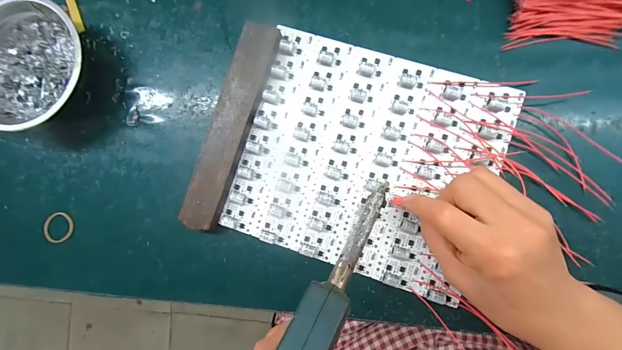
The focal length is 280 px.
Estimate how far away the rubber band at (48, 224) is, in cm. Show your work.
Opposite edges: (42, 227), (74, 227)
True size ≈ 3.3 cm
Size in pixels = 74 − 42 = 32 px
Depth = focal length × true size / size in pixels = 280 × 3.3 / 32 = 28.9 cm
